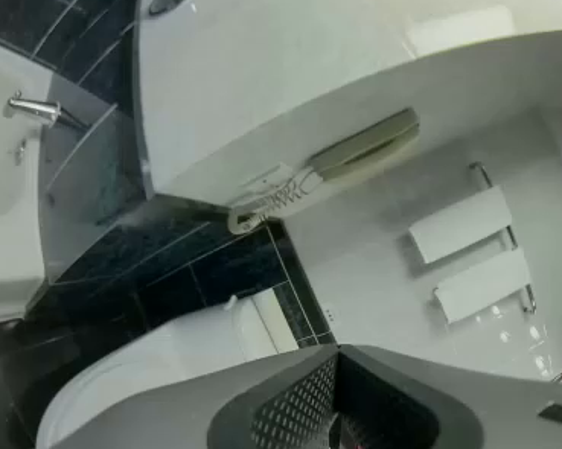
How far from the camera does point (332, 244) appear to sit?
797 mm

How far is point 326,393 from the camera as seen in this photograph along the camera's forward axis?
8.8cm

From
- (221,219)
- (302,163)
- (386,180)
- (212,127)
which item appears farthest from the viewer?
(386,180)

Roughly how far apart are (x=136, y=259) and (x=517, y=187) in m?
1.274

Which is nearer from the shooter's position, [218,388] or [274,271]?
[218,388]

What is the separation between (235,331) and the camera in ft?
2.332

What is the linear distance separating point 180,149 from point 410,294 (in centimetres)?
78.1

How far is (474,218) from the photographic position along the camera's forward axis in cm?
55.7

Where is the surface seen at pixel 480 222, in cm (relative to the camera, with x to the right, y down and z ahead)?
(61.7, -0.7, 54.9)

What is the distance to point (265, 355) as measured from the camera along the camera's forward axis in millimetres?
727

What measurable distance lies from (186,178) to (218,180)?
5.7 cm

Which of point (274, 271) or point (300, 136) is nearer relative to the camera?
point (300, 136)

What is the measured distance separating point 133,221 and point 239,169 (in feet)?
0.676

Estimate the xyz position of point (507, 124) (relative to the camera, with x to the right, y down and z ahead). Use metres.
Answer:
(0.842, -0.407, 0.571)

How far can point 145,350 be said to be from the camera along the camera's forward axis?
65.4 centimetres

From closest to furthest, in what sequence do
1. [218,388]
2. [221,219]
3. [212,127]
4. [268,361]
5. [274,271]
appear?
[218,388] → [268,361] → [212,127] → [221,219] → [274,271]

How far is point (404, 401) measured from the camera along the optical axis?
5.4 cm

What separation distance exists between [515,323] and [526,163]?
632 mm

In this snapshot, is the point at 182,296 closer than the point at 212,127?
No

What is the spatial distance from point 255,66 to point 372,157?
0.239 meters

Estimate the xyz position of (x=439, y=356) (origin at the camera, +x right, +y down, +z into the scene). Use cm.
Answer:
(56.0, 50.2, 64.3)

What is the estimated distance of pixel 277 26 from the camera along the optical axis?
0.906ft

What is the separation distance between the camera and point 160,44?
1.176 feet
